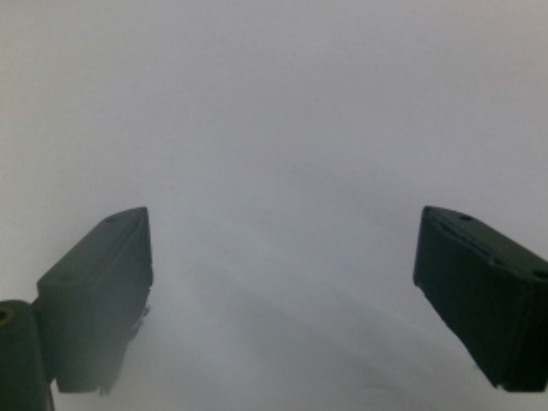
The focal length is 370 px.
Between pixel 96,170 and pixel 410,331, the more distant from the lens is pixel 96,170.
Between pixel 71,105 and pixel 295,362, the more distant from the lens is pixel 71,105.
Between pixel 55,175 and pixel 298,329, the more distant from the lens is pixel 55,175.
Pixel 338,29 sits 23.7 centimetres from the camera.
